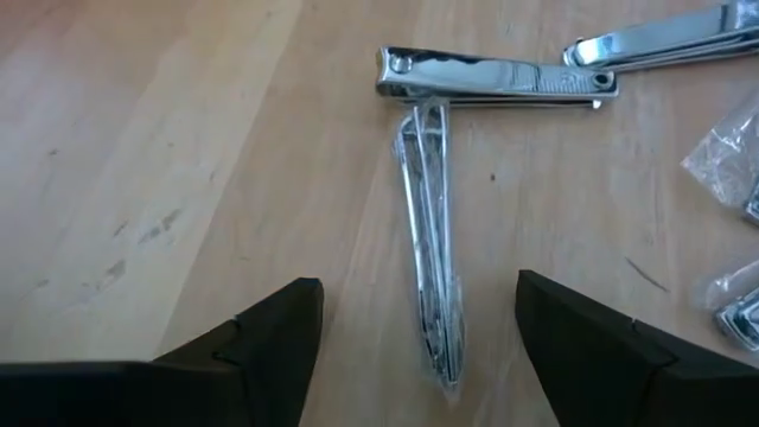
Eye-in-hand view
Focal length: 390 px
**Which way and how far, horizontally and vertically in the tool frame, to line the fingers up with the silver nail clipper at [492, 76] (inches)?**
Shift 1.0 inches right and 2.2 inches up.

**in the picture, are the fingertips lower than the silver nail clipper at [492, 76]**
Yes.

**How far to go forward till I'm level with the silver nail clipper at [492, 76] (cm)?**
Still 3.8 centimetres.

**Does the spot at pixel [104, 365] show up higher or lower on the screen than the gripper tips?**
In the photo, the spot at pixel [104, 365] appears lower than the gripper tips.

